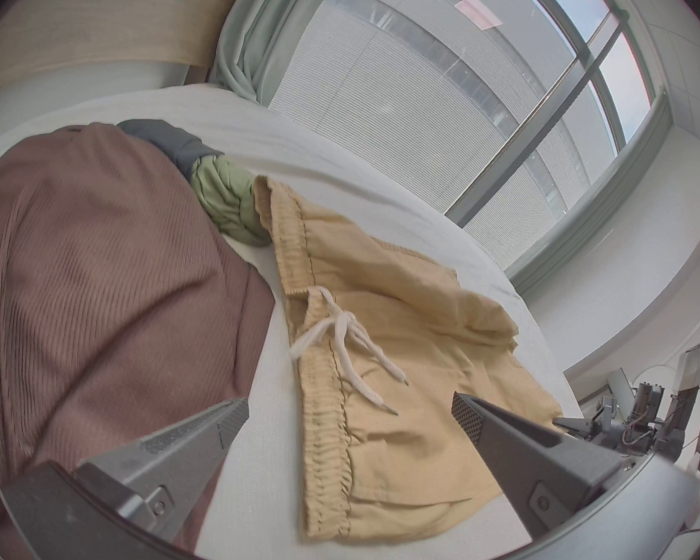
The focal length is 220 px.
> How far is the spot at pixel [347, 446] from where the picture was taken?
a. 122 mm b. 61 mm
a.
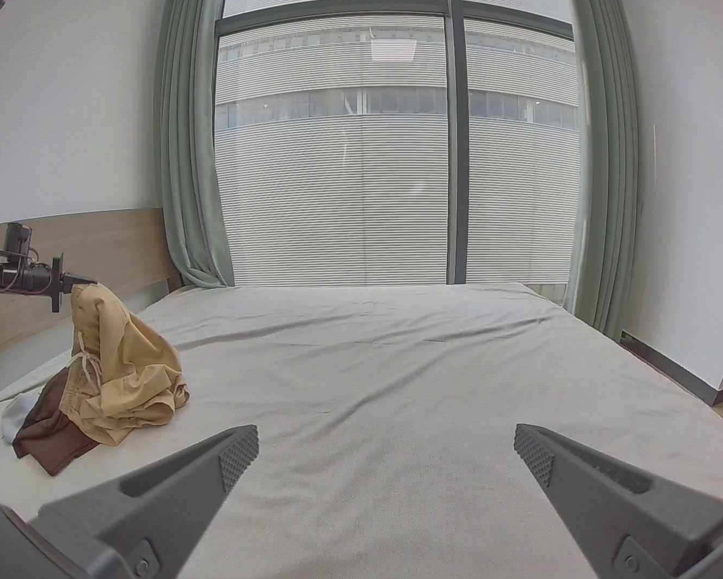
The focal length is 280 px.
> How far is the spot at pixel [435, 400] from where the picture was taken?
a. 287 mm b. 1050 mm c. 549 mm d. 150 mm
c.
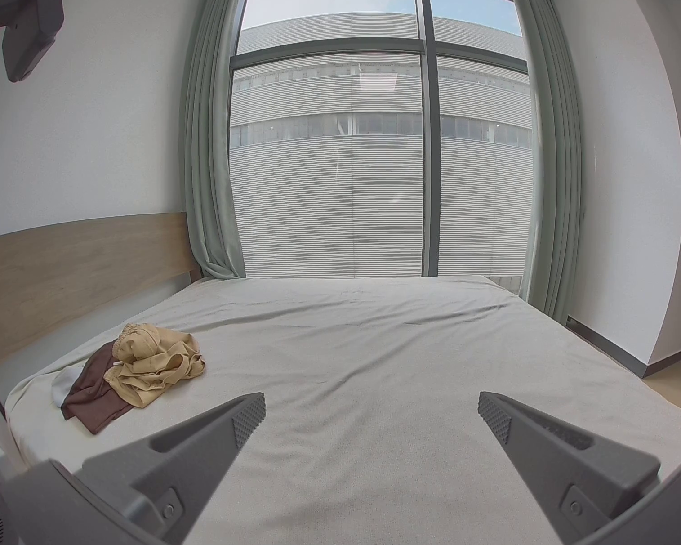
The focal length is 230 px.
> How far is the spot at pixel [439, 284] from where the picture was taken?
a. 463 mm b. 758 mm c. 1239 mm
c.
